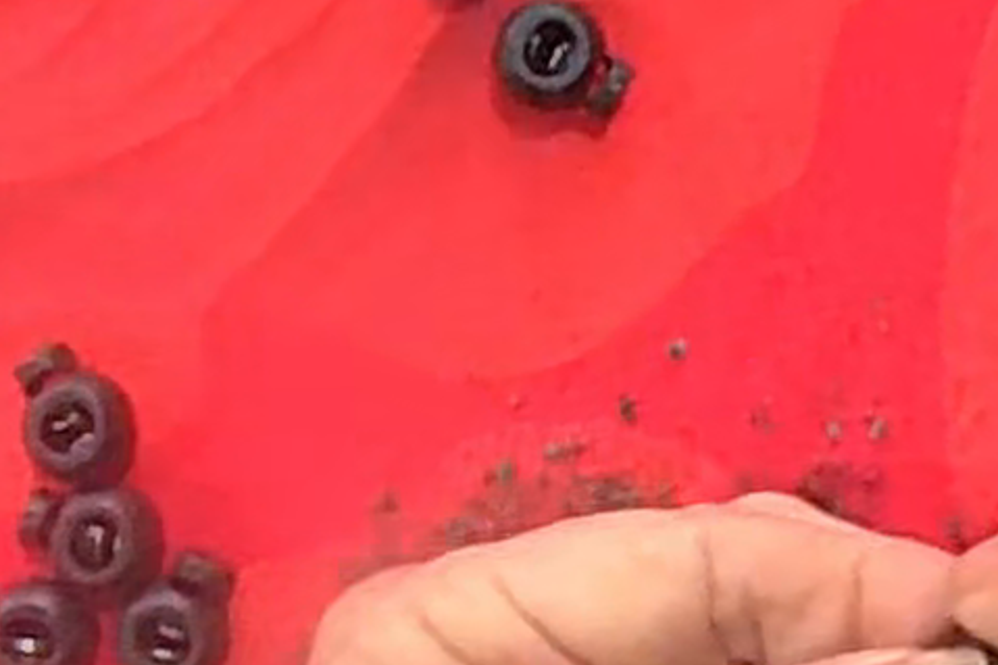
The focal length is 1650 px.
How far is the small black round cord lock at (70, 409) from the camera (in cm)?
23.8
